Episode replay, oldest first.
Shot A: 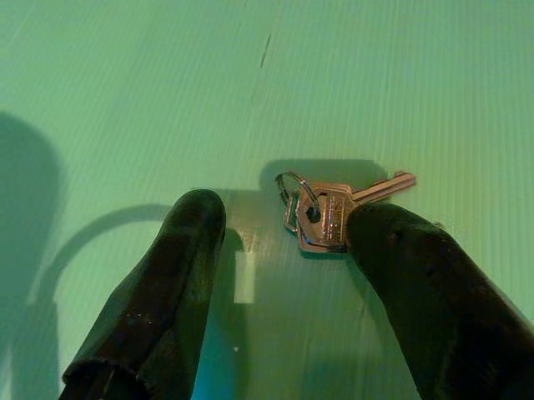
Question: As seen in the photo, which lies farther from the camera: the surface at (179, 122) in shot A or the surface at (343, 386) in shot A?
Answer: surface at (179, 122) in shot A

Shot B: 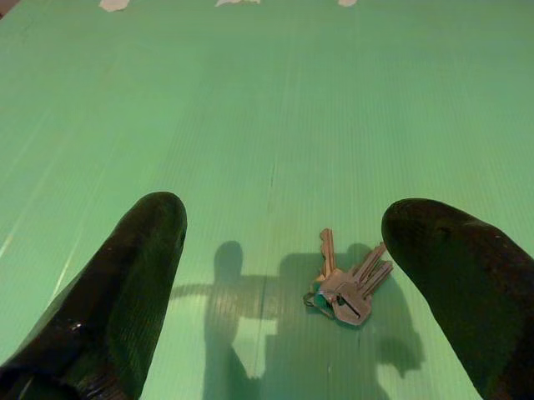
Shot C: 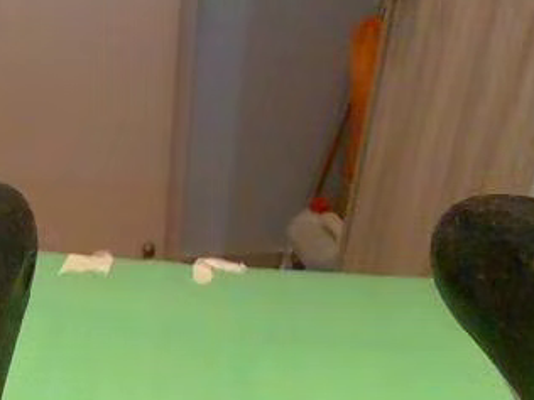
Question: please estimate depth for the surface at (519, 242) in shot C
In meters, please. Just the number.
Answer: 0.086

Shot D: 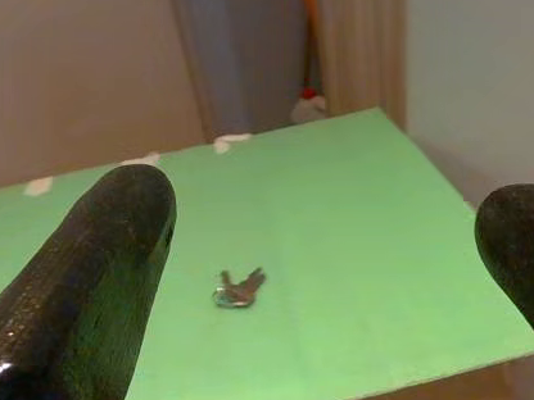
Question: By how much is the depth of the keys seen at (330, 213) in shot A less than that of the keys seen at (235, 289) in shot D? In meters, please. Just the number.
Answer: 0.325

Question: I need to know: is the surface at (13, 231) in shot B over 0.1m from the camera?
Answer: yes

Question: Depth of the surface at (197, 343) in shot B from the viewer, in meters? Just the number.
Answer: 0.158

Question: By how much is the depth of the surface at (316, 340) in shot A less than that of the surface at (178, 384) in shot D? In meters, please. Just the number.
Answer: 0.266

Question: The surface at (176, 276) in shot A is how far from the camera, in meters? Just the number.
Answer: 0.063

